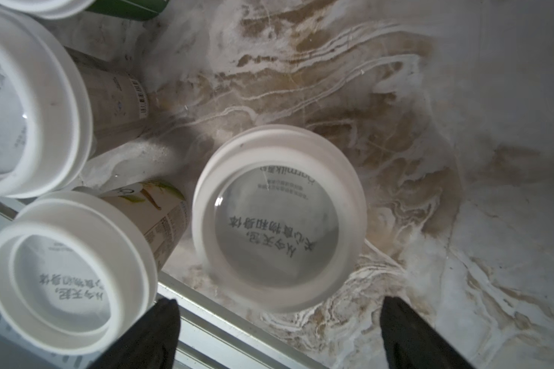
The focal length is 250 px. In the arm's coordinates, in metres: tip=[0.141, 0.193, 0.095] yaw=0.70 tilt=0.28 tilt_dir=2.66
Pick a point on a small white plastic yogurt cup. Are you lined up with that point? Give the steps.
Small white plastic yogurt cup: at (280, 221)
Spot straight below the gripper: (285, 292)
Gap right in the picture ≈ -0.003 m
Gap up in the picture ≈ 0.027 m
Picture right, in the arm's axes = (cos(yaw), sin(yaw)) = (cos(0.70), sin(0.70)) = (0.765, 0.644)
Picture up, in the arm's axes = (-sin(yaw), cos(yaw)) = (-0.644, 0.765)
Move = gap right · picture right + gap up · picture up = -0.003 · (0.765, 0.644) + 0.027 · (-0.644, 0.765) = (-0.020, 0.019) m
New position = tip + move = (0.141, 0.193) + (-0.020, 0.019) = (0.121, 0.212) m
Length of the move = √((-0.020)² + 0.019²) = 0.028 m
Lined up (within 0.02 m)? 0.028 ≥ 0.02, so no
